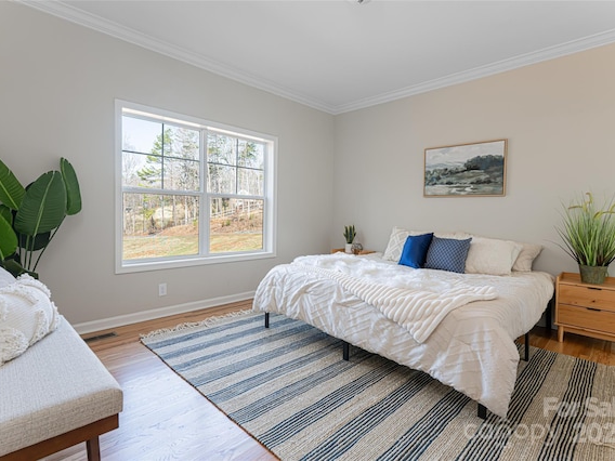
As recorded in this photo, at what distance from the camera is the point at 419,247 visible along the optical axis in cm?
333

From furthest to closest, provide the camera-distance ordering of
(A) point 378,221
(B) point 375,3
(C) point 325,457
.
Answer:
(A) point 378,221
(B) point 375,3
(C) point 325,457

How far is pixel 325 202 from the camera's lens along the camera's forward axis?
16.2 feet

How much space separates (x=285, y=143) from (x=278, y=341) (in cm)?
266

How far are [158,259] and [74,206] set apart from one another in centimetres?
100

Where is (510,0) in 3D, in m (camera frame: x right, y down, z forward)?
(1.51, -1.71, 2.38)

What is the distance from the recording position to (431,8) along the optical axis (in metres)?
2.50

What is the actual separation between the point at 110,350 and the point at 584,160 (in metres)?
4.42

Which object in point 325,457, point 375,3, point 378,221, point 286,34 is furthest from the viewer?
point 378,221

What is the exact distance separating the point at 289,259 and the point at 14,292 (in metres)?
3.18

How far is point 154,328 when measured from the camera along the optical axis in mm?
2993

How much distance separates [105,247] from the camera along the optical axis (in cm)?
294

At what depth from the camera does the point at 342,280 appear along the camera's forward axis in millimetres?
2415

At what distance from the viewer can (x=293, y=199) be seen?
450cm

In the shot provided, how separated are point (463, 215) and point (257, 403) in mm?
3018

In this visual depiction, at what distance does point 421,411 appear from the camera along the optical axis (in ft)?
5.89

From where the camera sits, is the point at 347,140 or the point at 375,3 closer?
the point at 375,3

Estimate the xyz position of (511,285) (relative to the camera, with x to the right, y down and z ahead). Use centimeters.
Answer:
(157, 42, 248)

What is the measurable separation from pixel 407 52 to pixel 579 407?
3.14 m

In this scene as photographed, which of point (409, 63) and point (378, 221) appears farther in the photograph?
point (378, 221)

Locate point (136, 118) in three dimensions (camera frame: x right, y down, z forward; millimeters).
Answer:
(-1675, -1101, 3166)

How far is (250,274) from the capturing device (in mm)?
4081

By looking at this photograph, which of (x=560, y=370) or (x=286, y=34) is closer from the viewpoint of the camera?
(x=560, y=370)
